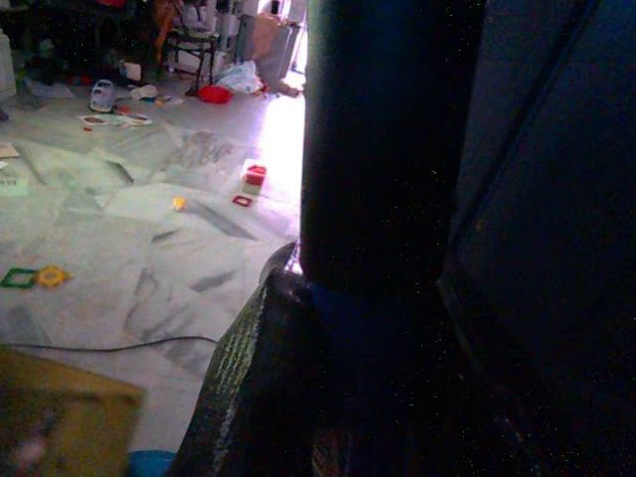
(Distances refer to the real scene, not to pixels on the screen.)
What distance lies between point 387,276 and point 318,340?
1.5 centimetres

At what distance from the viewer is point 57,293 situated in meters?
1.07

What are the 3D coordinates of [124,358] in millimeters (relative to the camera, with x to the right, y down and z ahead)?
(-462, 297, 965)

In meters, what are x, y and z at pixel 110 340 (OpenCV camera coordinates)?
(-0.511, 0.262, 0.995)

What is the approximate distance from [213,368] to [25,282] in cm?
127.5

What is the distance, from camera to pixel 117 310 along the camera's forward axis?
1080 millimetres

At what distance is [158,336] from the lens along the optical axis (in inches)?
41.02

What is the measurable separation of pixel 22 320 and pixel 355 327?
46.64 inches

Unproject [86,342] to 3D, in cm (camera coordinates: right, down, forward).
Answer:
(-55.9, 26.2, 97.6)

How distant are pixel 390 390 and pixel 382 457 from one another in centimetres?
1.3

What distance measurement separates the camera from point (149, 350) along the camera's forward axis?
1001mm

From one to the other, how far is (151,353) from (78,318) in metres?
0.22

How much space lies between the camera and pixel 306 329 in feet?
0.21

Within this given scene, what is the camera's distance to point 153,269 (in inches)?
48.85

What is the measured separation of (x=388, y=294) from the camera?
0.206 ft

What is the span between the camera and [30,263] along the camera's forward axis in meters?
1.14

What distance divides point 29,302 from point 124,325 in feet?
0.81

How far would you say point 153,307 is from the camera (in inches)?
43.94
